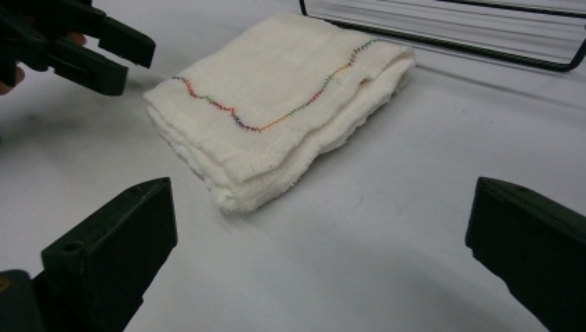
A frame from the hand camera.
If I'm looking through this camera, how far away is the surface at x=237, y=245?
Approximately 14.9 cm.

Relative to the camera, is the surface at x=243, y=39 farther off than the surface at x=357, y=141? Yes or no?
yes

Between the surface at x=243, y=39 and the surface at x=301, y=101, how far is it?
9.5 cm or so.

